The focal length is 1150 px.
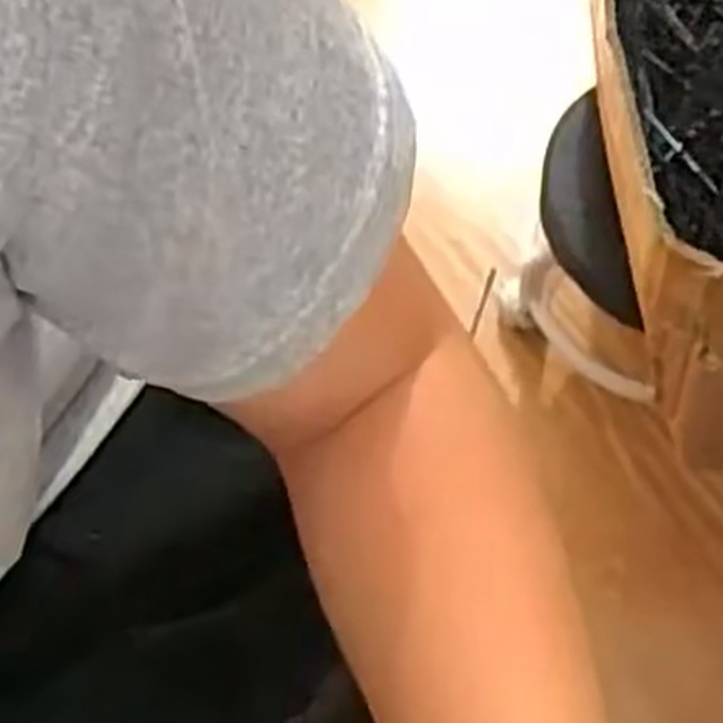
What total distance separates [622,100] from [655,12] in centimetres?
17.7

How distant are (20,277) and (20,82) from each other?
0.215 feet

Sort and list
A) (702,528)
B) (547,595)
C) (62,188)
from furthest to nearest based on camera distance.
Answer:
(702,528) → (547,595) → (62,188)

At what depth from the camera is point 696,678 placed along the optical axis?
1005 mm

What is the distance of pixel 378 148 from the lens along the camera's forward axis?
27.6 centimetres

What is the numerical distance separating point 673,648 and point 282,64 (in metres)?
0.886

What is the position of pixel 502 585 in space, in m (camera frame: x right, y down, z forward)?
(0.036, 0.056, 0.298)

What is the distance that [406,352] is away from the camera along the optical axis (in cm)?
32.7

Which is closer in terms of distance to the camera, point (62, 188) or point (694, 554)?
point (62, 188)

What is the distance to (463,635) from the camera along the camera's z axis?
0.294 metres

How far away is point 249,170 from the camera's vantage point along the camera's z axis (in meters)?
0.242

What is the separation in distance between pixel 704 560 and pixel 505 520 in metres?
0.764

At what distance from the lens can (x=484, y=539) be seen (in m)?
0.305

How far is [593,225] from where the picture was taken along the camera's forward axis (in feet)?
2.934

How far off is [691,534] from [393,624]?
2.522 feet

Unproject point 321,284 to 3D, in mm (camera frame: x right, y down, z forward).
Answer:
(-9, -19, 275)

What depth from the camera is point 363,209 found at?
0.908ft

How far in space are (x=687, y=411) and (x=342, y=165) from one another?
0.536m

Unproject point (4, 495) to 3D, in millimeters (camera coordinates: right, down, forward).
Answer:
(-79, 29, 262)

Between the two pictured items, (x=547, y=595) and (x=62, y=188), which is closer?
(x=62, y=188)

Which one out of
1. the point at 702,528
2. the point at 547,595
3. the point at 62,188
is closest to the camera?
the point at 62,188

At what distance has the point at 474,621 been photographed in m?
0.295
